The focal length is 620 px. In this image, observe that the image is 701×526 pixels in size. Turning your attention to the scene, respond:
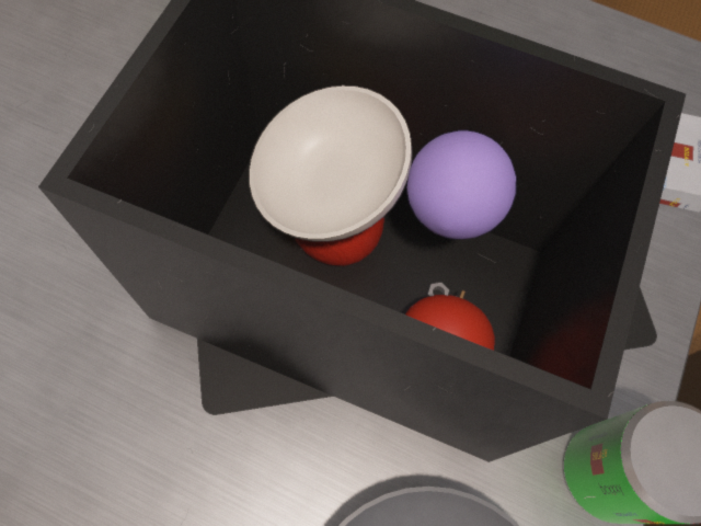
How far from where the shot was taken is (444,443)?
1.607ft

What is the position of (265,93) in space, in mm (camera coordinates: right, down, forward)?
(-69, -139, 508)

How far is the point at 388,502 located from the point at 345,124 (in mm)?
267

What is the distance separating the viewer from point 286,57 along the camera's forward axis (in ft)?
1.499

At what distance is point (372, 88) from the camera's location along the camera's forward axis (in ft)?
1.471

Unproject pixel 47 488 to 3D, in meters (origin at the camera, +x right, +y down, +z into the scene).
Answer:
(-0.227, 0.169, 0.467)

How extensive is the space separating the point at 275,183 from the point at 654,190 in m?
0.237

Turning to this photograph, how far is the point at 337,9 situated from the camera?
1.293 ft

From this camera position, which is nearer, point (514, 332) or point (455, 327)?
point (455, 327)

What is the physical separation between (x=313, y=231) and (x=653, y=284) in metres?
0.329

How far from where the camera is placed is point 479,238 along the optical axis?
55.8 cm

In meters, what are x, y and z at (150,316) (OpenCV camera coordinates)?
(-0.164, 0.043, 0.510)

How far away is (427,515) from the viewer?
17.75 inches

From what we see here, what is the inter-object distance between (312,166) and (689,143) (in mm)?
373

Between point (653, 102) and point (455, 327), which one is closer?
point (653, 102)

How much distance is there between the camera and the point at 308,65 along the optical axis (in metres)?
0.455

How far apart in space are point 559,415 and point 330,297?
12.8 cm

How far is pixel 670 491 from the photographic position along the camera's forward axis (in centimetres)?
37.9

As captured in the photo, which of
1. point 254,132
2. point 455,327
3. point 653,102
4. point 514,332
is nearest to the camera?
point 653,102

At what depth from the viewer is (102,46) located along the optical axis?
24.73 inches

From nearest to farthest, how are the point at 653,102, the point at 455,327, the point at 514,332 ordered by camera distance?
the point at 653,102 → the point at 455,327 → the point at 514,332

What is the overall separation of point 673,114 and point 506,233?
0.213 m
